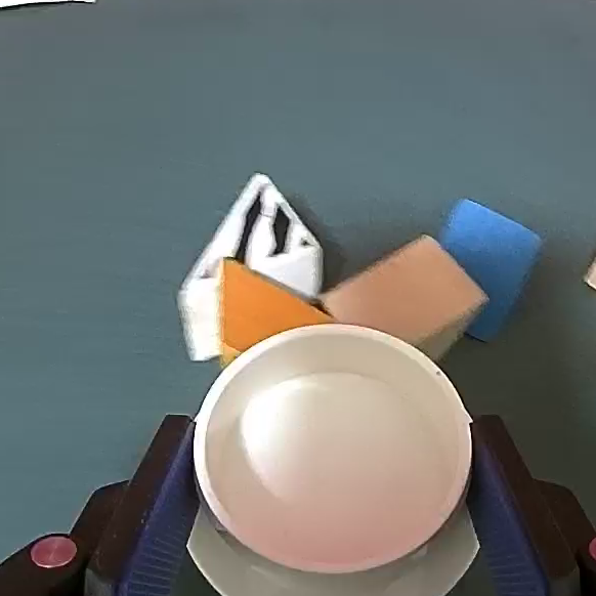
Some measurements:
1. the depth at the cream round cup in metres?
0.109 m
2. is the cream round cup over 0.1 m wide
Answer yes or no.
No
